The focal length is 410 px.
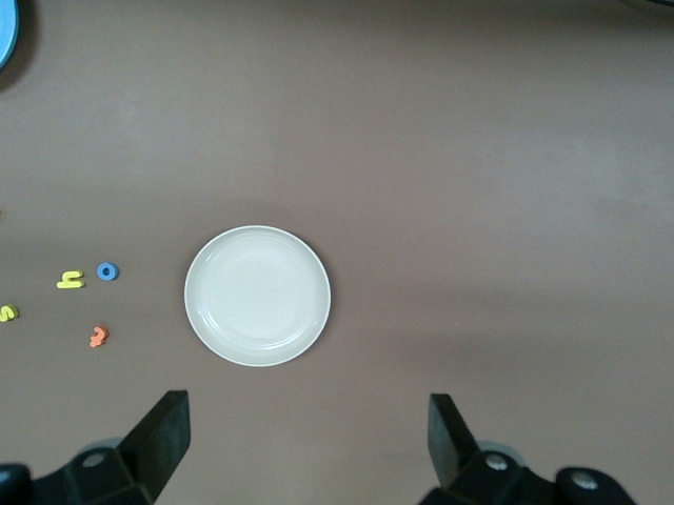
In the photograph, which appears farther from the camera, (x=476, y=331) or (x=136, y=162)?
(x=476, y=331)

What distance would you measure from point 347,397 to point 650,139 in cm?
55.9

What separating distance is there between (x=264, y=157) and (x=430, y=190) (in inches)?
9.06

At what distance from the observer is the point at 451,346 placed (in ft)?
1.946

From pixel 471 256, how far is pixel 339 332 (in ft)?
0.711

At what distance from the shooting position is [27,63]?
0.528m

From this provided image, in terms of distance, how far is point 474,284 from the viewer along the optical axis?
58.1 cm

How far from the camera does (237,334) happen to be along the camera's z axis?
58.1cm

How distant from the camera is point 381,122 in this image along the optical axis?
1.793 feet

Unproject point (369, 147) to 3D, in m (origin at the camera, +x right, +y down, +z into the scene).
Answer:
(0.040, -0.144, 0.551)

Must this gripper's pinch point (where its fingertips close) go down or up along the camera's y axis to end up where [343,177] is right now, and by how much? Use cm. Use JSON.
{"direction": "up", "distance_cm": 16.5}

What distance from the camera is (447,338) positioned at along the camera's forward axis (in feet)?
1.940

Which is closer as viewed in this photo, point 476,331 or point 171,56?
point 171,56

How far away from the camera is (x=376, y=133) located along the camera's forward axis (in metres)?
0.548

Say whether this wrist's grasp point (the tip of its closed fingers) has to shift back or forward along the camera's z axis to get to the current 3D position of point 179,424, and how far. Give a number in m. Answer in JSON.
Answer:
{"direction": "back", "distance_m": 0.022}

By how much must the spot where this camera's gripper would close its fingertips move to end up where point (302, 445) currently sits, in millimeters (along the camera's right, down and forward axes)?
(-45, 230, 450)

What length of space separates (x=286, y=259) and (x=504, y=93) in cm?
37.0

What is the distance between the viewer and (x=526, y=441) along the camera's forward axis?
2.022ft

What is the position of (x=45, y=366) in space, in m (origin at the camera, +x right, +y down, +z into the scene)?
(-0.430, 0.165, 0.591)

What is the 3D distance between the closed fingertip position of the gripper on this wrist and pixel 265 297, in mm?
421

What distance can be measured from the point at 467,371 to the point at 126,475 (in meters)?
0.562

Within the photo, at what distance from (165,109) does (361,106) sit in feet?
0.856

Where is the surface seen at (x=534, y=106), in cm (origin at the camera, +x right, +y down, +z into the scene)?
(26.3, -19.9, 54.6)

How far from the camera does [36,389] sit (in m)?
0.596
